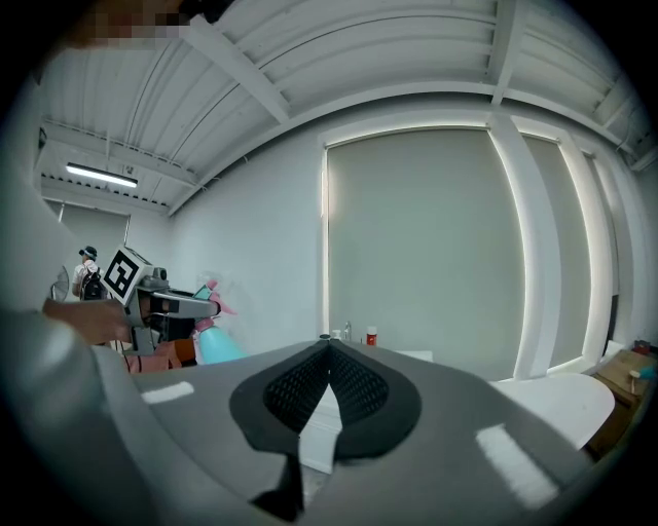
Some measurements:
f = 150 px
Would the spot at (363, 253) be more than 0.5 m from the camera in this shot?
yes
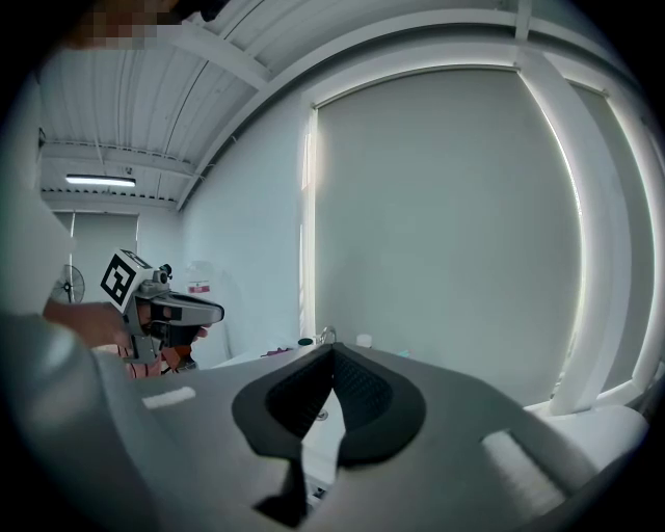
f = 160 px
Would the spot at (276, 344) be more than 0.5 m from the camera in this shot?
yes
